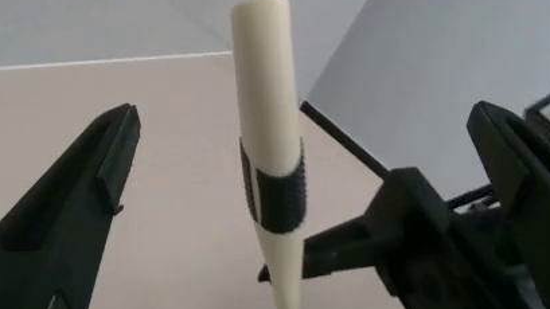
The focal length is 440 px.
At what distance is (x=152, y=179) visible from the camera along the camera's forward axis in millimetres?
520

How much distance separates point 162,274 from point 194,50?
481mm

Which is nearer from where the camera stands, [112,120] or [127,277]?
[112,120]

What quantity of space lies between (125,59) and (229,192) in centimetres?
28.0

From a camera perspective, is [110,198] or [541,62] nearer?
[110,198]

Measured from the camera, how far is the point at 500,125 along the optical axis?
113 mm

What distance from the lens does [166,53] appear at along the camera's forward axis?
74.6 centimetres

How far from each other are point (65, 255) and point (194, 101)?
2.048 feet

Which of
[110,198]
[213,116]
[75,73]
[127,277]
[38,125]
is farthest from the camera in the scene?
[213,116]

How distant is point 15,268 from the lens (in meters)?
0.075

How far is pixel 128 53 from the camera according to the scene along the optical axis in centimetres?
67.9

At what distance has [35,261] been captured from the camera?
0.076 meters

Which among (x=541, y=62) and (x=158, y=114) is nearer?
(x=158, y=114)

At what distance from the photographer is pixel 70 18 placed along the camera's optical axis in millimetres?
575

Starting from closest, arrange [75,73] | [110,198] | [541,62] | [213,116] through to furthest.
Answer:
[110,198]
[75,73]
[213,116]
[541,62]

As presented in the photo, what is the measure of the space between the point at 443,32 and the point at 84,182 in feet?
4.505

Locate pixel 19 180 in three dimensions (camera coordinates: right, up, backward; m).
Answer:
(-0.249, -0.026, -0.425)

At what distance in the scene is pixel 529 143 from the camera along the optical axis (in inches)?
4.21

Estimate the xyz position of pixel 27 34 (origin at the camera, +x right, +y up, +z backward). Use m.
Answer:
(-0.305, 0.148, -0.535)

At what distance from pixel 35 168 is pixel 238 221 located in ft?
0.767

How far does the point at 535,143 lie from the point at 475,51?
1.304 metres

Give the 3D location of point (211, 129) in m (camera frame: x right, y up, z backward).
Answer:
(-0.096, 0.036, -0.664)

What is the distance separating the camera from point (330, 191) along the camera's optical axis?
704mm
